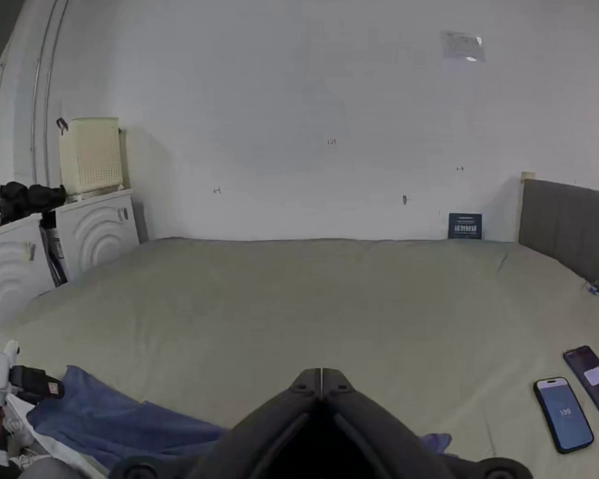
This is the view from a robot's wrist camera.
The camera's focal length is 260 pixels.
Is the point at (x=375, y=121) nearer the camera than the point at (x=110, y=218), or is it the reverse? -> the point at (x=375, y=121)
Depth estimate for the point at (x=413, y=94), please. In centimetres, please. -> 101.5 centimetres
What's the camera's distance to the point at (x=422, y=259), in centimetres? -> 86.5 centimetres
